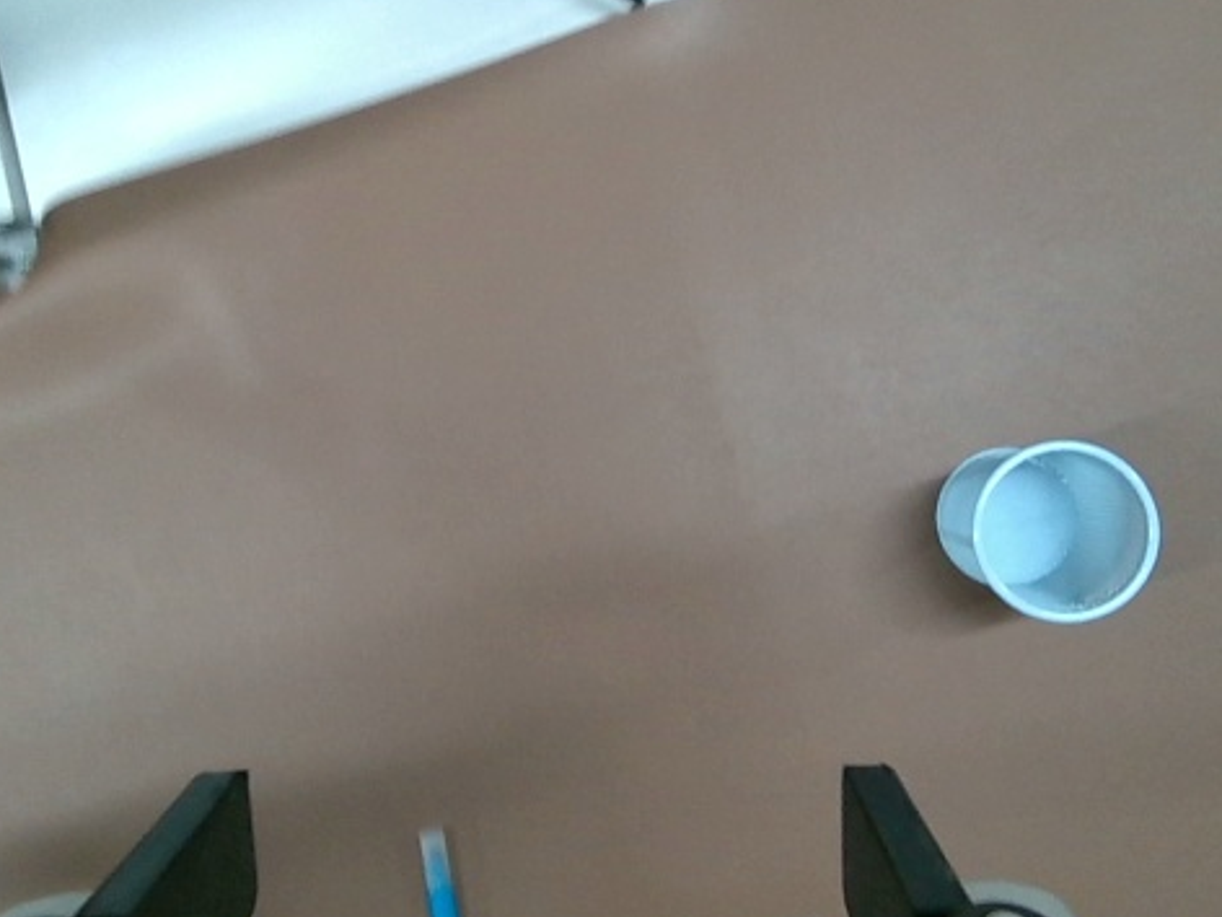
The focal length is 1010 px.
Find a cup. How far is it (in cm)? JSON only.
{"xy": [1049, 521], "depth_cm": 58.0}
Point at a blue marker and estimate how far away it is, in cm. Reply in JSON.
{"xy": [438, 871], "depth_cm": 61.1}
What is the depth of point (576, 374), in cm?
61.9
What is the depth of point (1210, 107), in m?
0.585
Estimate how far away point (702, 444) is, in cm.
60.9
